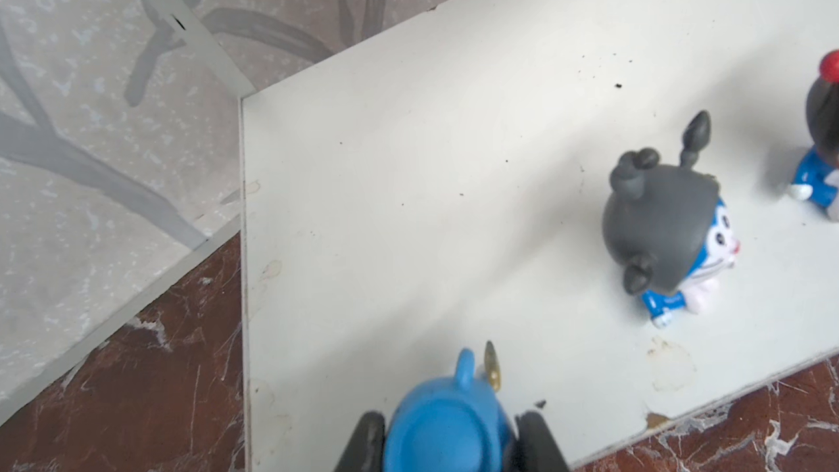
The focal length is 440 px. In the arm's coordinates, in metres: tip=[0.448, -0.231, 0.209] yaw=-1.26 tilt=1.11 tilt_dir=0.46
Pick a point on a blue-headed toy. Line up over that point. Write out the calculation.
Blue-headed toy: at (446, 469)
Where the gripper would land: (452, 441)
Offset right in the image ≈ 0.001 m
Offset up in the image ≈ -0.006 m
Image right, in the arm's axes = (cos(yaw), sin(yaw)) = (cos(-1.26), sin(-1.26)) = (0.306, -0.952)
Image up, in the arm's axes = (-sin(yaw), cos(yaw)) = (0.952, 0.306)
Move = offset right × image right + offset up × image up = 0.001 × (0.306, -0.952) + (-0.006) × (0.952, 0.306) = (-0.005, -0.003) m
New position = tip + move = (0.448, -0.231) + (-0.005, -0.003) = (0.443, -0.234) m
Distance to move = √((-0.005)² + (-0.003)²) = 0.006 m
Lined up before moving (within 0.02 m)? 0.006 < 0.02, so yes
